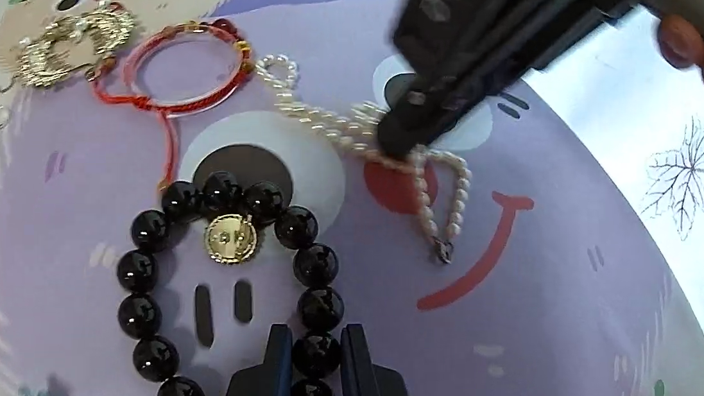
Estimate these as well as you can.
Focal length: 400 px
I'm wondering whether the small charm near (231, 236) is less wide than 3cm. Answer yes or no. Yes
Tell me the distance between the camera and the small charm near (231, 236). (Unit: centimetres) Just the number. 14.0
